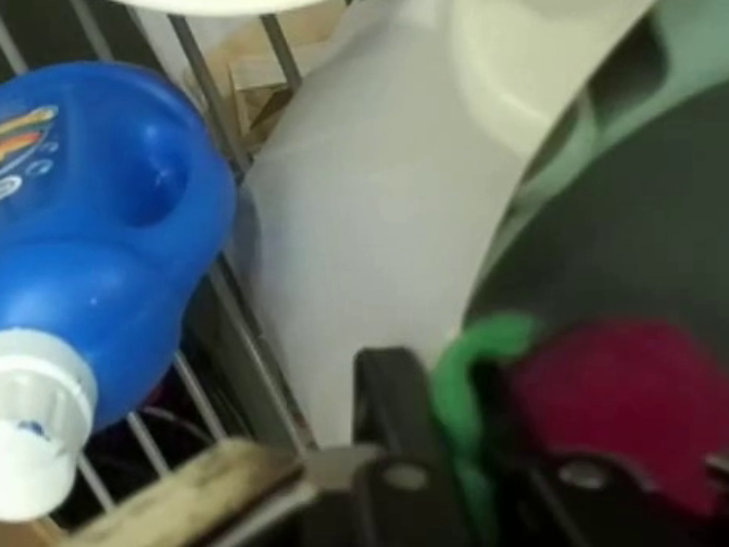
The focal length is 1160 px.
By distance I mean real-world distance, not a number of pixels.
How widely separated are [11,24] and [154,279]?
10.3cm

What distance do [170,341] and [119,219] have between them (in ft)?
0.082

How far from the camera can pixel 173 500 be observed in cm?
11.9

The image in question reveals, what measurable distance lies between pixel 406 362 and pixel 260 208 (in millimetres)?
92

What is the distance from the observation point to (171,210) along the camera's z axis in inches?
8.62

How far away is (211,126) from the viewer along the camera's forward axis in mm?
288

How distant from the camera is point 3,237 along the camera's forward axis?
0.670 feet

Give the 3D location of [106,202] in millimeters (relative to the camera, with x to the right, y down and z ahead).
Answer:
(-48, -13, 214)

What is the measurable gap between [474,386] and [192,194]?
0.086m

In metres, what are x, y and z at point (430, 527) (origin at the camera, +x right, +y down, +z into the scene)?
(0.006, 0.026, 0.118)

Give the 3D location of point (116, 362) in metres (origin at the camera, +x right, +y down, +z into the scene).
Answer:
(-0.044, 0.016, 0.201)

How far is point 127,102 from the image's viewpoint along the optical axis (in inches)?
9.58

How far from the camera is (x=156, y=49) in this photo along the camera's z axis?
0.283 metres

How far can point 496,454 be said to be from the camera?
14.4 centimetres

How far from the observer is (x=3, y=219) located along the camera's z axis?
0.210 meters

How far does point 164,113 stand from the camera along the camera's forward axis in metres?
0.243
